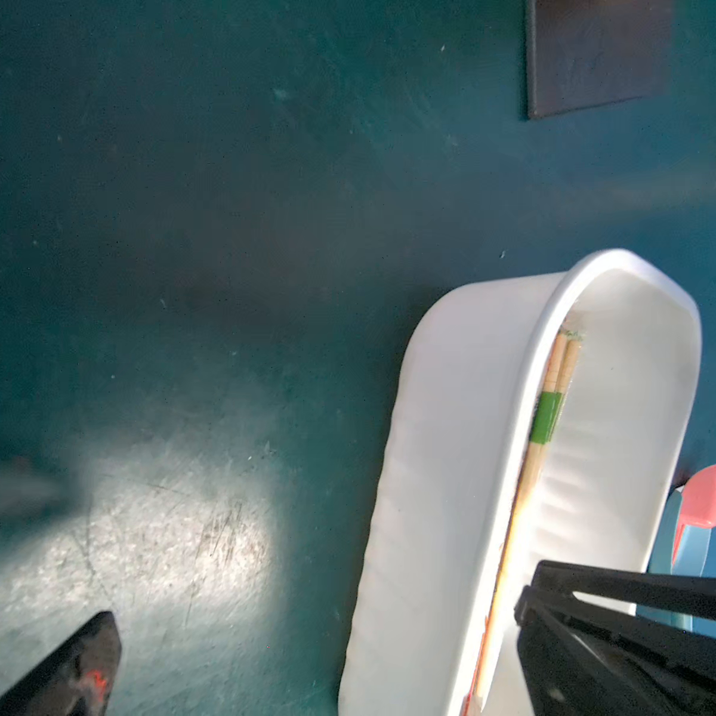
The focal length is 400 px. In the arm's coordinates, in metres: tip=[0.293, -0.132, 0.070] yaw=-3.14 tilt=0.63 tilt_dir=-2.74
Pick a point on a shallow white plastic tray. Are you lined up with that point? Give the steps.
Shallow white plastic tray: at (476, 356)
Where the gripper would land, going straight down: (232, 496)
Error right in the picture ≈ 0.068 m
Error up in the picture ≈ 0.046 m
Picture right, in the arm's axes = (cos(yaw), sin(yaw)) = (cos(-3.14), sin(-3.14)) = (-1.000, -0.002)
Picture up, in the arm's axes = (-sin(yaw), cos(yaw)) = (0.002, -1.000)
Move = error right * picture right + error up * picture up = 0.068 * (-1.000, -0.002) + 0.046 * (0.002, -1.000) = (-0.068, -0.046) m
Goal = tip + move = (0.293, -0.132) + (-0.068, -0.046) = (0.225, -0.178) m
Length of the move = sqrt((-0.068)^2 + (-0.046)^2) = 0.082 m
Lined up (within 0.02 m)? 0.082 >= 0.02, so no
